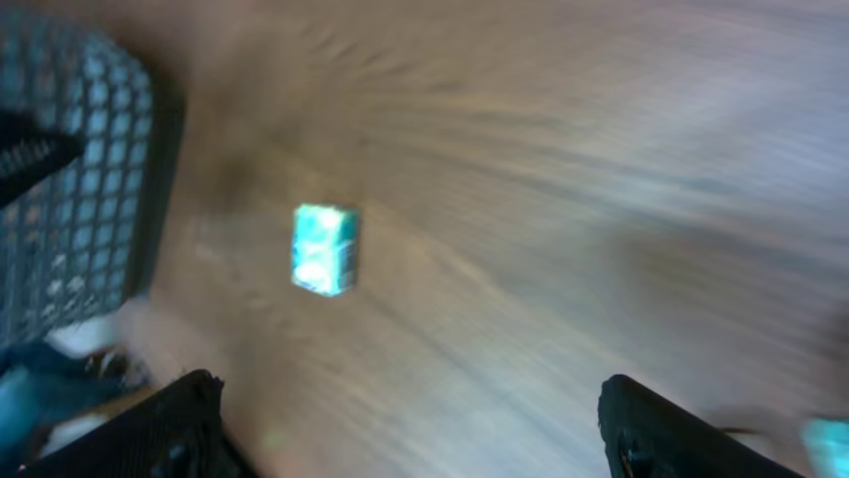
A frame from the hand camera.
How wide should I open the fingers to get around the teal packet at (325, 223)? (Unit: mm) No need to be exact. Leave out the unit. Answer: 58
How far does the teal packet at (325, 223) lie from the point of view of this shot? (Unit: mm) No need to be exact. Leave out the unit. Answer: 372
